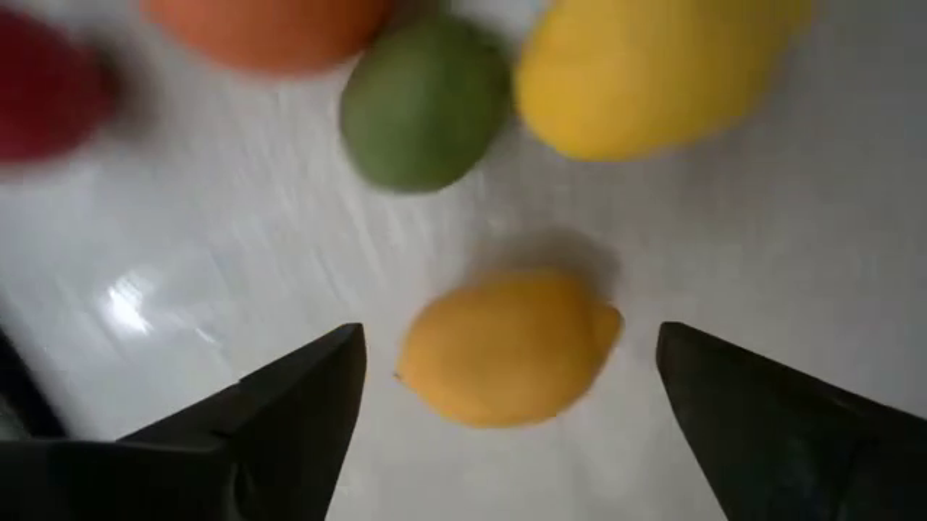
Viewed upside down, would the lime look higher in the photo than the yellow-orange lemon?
no

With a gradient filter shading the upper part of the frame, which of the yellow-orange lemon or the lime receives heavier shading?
the lime

